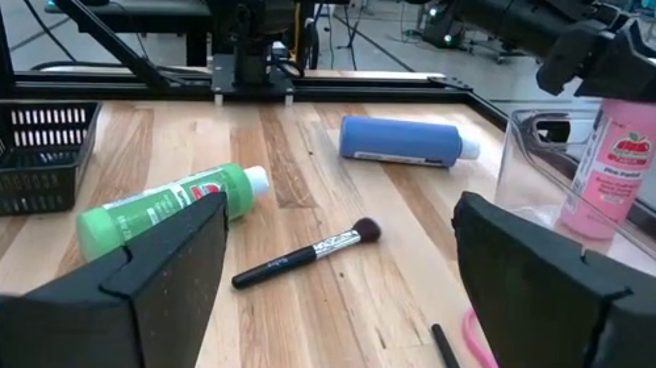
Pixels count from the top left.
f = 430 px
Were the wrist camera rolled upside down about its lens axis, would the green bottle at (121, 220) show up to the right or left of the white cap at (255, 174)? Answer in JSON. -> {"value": "right"}
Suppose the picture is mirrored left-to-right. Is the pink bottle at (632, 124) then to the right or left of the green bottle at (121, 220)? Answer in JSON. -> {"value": "left"}
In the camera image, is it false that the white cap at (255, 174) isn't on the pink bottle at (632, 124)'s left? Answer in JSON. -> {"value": "yes"}
